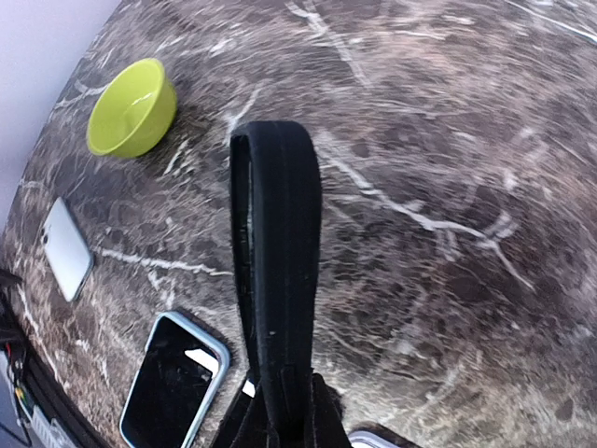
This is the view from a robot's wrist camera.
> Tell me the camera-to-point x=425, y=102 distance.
22.4 cm
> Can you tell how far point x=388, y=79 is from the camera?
24.0 cm
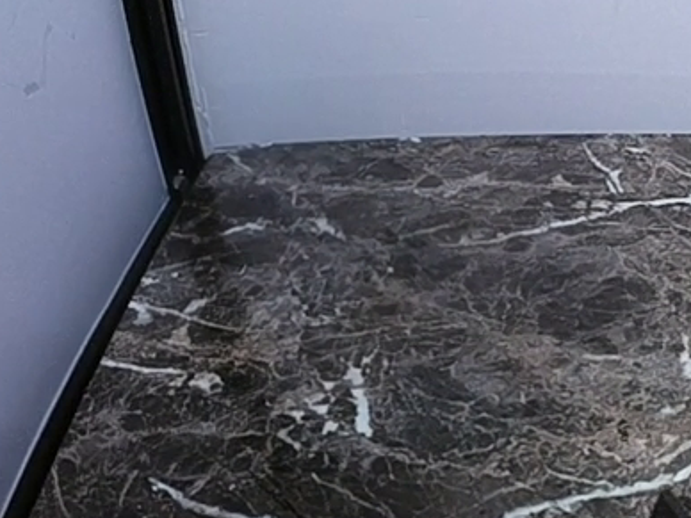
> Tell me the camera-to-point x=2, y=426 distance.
27.1 cm
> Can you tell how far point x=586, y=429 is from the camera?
22.7 cm
